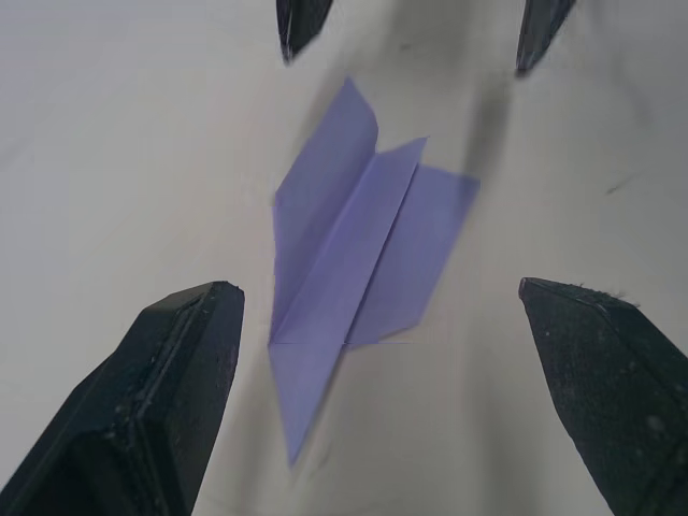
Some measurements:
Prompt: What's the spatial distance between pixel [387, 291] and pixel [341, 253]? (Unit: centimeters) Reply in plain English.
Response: Approximately 2.8 cm.

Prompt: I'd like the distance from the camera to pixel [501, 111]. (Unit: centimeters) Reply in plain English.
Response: Roughly 22.6 cm.

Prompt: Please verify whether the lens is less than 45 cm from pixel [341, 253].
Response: Yes

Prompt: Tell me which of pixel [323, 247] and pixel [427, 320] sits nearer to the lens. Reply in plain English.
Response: Pixel [427, 320] is closer.

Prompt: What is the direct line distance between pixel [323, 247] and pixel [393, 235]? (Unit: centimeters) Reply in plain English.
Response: Looks like 3.2 cm.

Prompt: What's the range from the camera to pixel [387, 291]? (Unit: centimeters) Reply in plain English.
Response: Close to 17.6 cm.

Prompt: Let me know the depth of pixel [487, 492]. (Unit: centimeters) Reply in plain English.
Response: The camera is 12.3 cm from pixel [487, 492].

